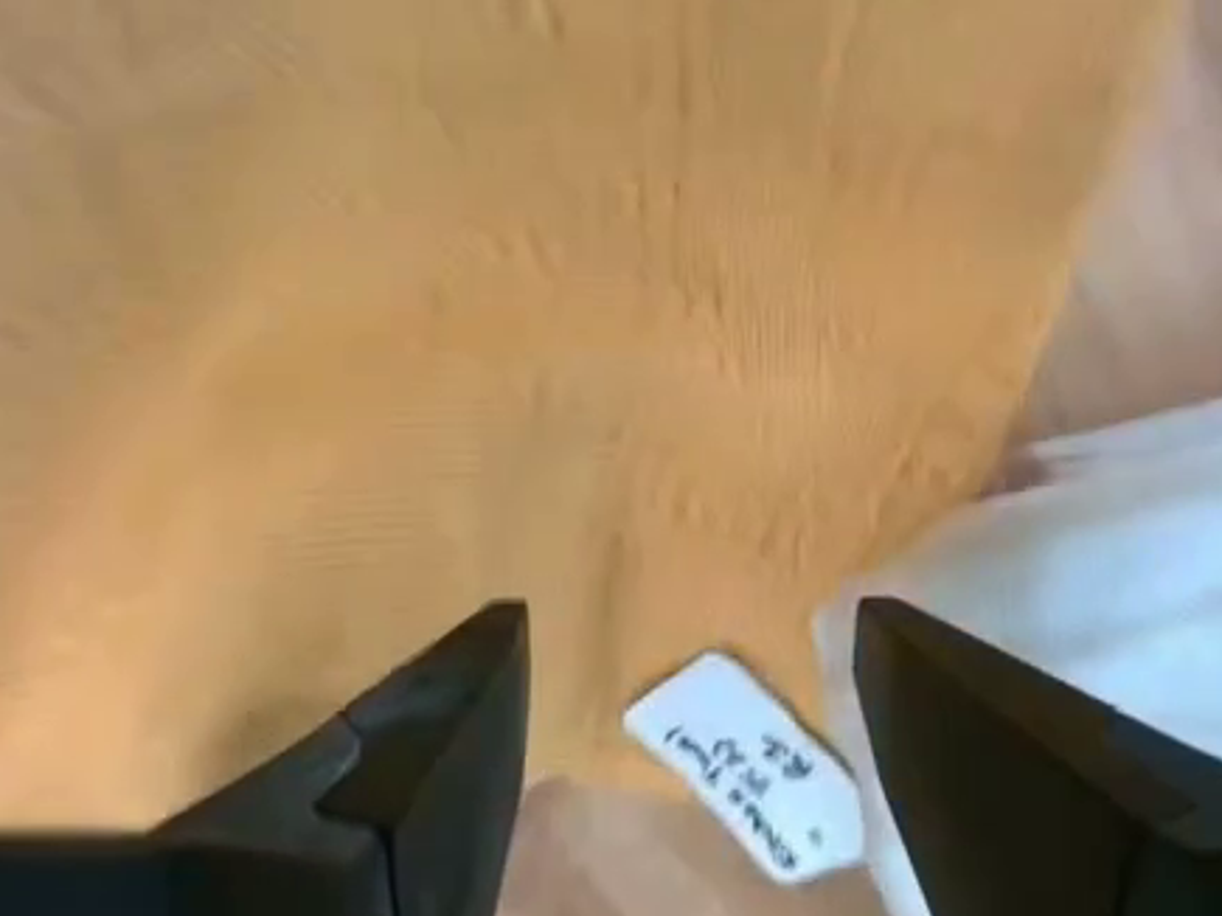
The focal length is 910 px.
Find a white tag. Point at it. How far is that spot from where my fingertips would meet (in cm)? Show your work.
Where the fingertips would meet: pixel (697, 653), depth ≈ 10.9 cm
White tag: pixel (712, 723), depth ≈ 18.8 cm
Forward = object depth - fingertip depth = 18.8 - 10.9 = 7.9 cm
Right of the fingertips ≈ 1.1 cm
Down from the fingertips ≈ 2.8 cm
Distance = √(forward² + right² + down²) = √(7.9² + 1.1² + 2.8²) = 8.5 cm
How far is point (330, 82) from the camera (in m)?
0.14
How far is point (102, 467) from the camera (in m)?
0.17
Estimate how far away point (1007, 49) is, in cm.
14.1
